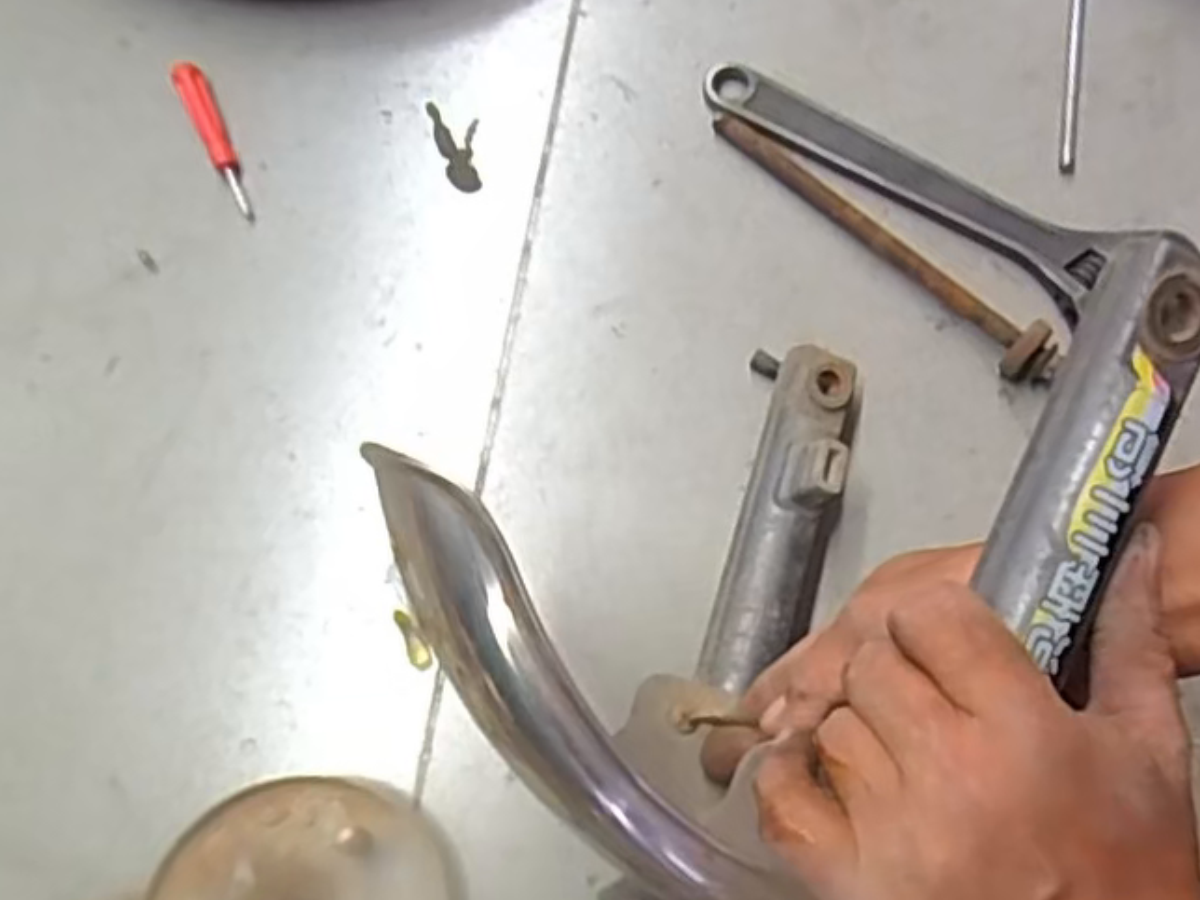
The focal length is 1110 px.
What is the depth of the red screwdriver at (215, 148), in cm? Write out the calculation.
Edges: (178, 63), (253, 219)
Actual size across the line of sight ~ 9.3 cm
Size in pixels = sqrt((253 - 178)**2 + (219 - 63)**2) = 173 px
Distance from the camera = focal length * actual size / size in pixels = 1110 * 9.3 / 173 = 59.7 cm
